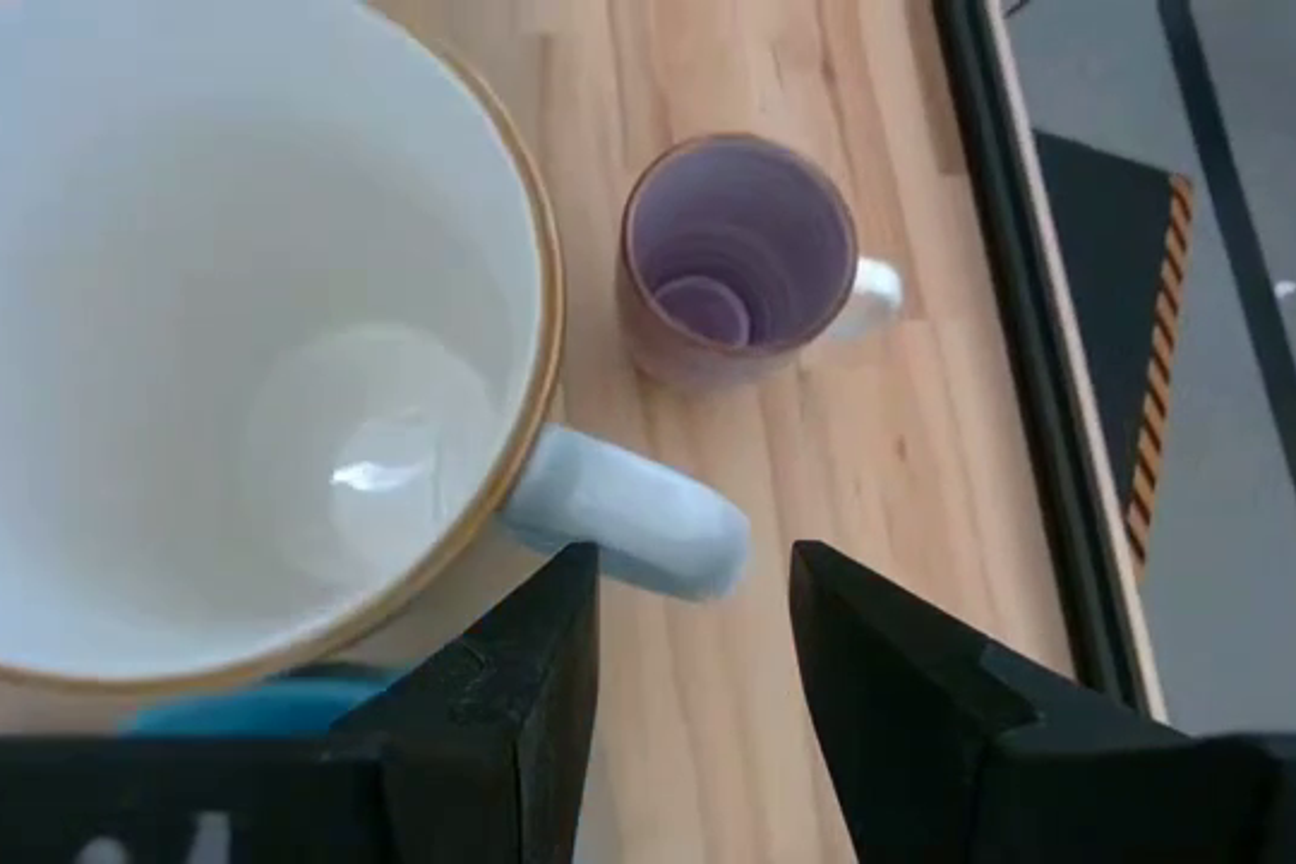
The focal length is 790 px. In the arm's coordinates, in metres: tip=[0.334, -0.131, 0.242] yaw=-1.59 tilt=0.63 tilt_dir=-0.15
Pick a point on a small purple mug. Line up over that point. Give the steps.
Small purple mug: pixel (745, 279)
Going straight down, the gripper lands at: (703, 569)
Offset right in the image ≈ 0.061 m
Offset up in the image ≈ 0.151 m
Image right, in the arm's axes = (cos(yaw), sin(yaw)) = (cos(-1.59), sin(-1.59)) = (-0.019, -1.000)
Image up, in the arm's axes = (-sin(yaw), cos(yaw)) = (1.000, -0.019)
Move = offset right × image right + offset up × image up = 0.061 × (-0.019, -1.000) + 0.151 × (1.000, -0.019) = (0.150, -0.064) m
Goal = tip + move = (0.334, -0.131) + (0.150, -0.064) = (0.484, -0.195) m
Length of the move = √(0.150² + (-0.064)²) = 0.163 m
Lined up before moving (within 0.02 m)? 0.163 ≥ 0.02, so no
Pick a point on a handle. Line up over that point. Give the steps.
Handle: pixel (872, 303)
Going straight down, the gripper lands at: (703, 569)
Offset right in the image ≈ 0.100 m
Offset up in the image ≈ 0.119 m
Image right, in the arm's axes = (cos(yaw), sin(yaw)) = (cos(-1.59), sin(-1.59)) = (-0.019, -1.000)
Image up, in the arm's axes = (-sin(yaw), cos(yaw)) = (1.000, -0.019)
Move = offset right × image right + offset up × image up = 0.100 × (-0.019, -1.000) + 0.119 × (1.000, -0.019) = (0.117, -0.102) m
Goal = tip + move = (0.334, -0.131) + (0.117, -0.102) = (0.451, -0.233) m
Length of the move = √(0.117² + (-0.102)²) = 0.155 m
Lined up before moving (within 0.02 m)? 0.155 ≥ 0.02, so no
